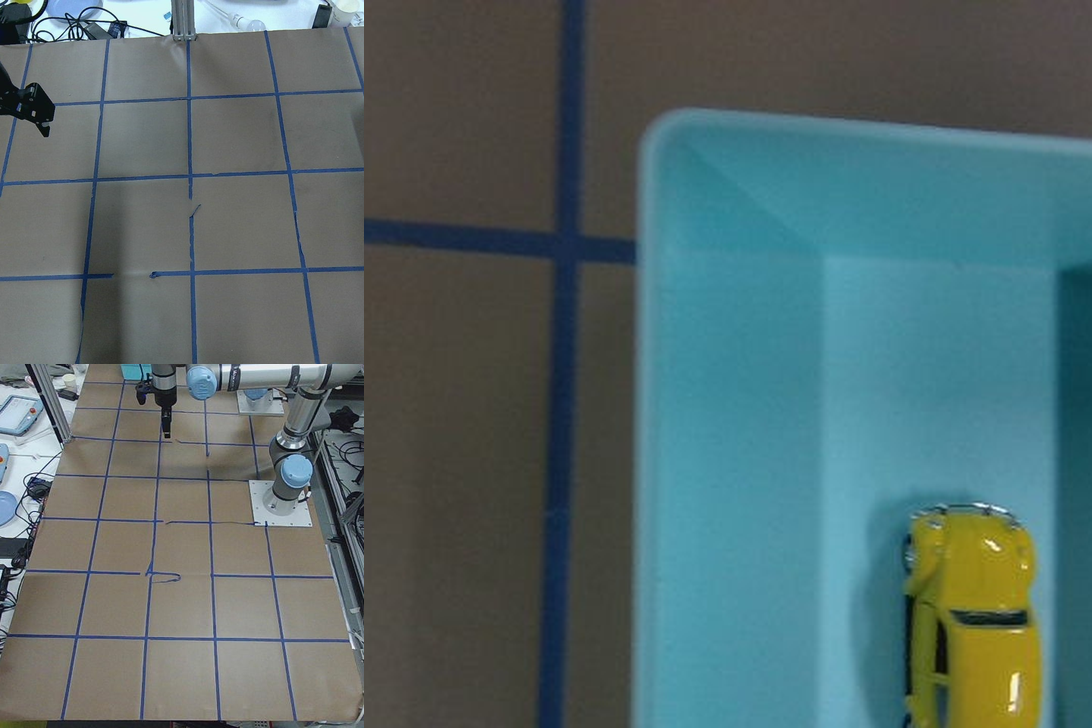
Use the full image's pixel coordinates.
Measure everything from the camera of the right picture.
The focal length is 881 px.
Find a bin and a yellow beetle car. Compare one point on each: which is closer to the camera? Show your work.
Bin: pixel (726, 572), depth ≈ 34.3 cm
Yellow beetle car: pixel (970, 654), depth ≈ 30.6 cm
Compare the depths: 30.6 < 34.3
Closer: yellow beetle car
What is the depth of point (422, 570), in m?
0.338
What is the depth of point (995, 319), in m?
0.358
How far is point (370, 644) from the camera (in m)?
0.336
